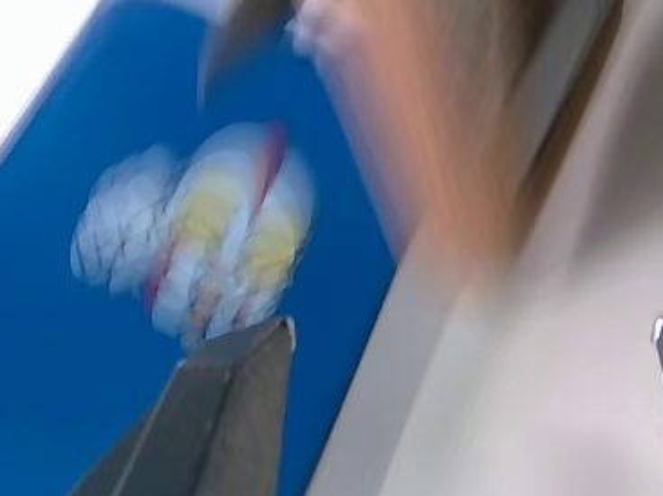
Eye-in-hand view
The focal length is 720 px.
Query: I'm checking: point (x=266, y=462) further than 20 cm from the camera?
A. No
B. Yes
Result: A.
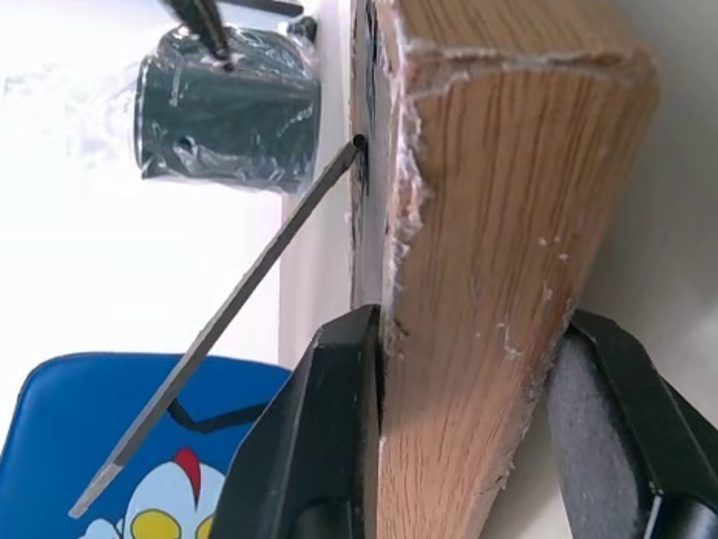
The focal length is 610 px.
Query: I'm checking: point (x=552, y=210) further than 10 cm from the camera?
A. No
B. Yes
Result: A.
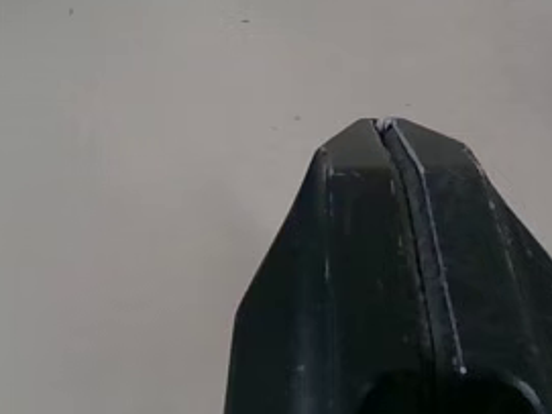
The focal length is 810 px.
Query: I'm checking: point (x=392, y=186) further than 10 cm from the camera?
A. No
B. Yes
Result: A.
